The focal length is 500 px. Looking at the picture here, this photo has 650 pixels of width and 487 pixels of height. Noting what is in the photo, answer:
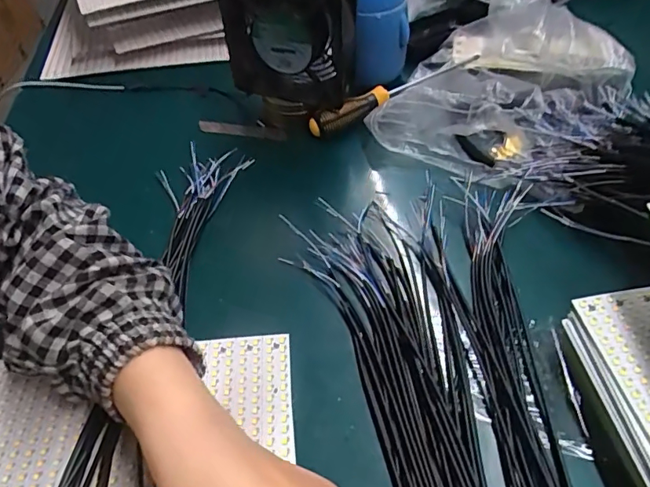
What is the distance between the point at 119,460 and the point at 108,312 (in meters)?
0.09

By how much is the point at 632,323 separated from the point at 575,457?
0.09m

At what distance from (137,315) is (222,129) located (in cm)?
31.0

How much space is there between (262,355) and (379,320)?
8.7 centimetres

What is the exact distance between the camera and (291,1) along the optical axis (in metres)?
0.44

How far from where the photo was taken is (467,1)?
0.61m

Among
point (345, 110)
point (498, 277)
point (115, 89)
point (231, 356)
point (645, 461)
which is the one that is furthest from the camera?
point (115, 89)

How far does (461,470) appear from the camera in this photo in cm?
28.0

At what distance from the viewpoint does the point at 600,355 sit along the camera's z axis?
0.968ft

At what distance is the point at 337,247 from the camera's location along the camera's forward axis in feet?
1.34

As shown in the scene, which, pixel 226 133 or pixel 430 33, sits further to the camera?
pixel 430 33

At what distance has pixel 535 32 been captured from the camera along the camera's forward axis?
48.2cm

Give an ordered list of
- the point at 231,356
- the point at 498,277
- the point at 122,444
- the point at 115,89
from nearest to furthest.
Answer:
1. the point at 122,444
2. the point at 231,356
3. the point at 498,277
4. the point at 115,89

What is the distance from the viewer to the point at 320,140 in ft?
1.65

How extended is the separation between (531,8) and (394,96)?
18.4cm

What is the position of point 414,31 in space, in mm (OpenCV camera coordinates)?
(108, -255, 598)

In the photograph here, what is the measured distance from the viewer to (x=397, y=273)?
39.5 centimetres

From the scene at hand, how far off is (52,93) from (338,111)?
361 millimetres

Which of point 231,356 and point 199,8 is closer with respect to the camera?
point 231,356

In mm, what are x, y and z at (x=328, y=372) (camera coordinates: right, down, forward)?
(2, 88, 339)

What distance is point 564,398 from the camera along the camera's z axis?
30.9cm

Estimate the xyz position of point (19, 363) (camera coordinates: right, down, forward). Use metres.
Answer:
(-0.163, 0.064, 0.265)

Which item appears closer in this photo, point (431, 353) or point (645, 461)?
point (645, 461)
